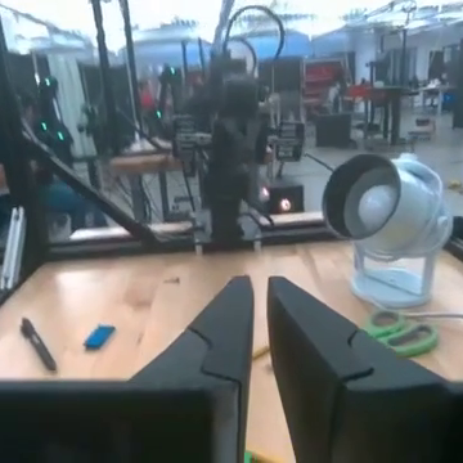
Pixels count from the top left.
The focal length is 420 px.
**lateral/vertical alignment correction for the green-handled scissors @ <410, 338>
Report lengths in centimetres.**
right by 19.6 centimeters, then down by 22.0 centimeters

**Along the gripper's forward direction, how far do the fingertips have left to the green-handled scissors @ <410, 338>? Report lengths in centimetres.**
29.0 centimeters

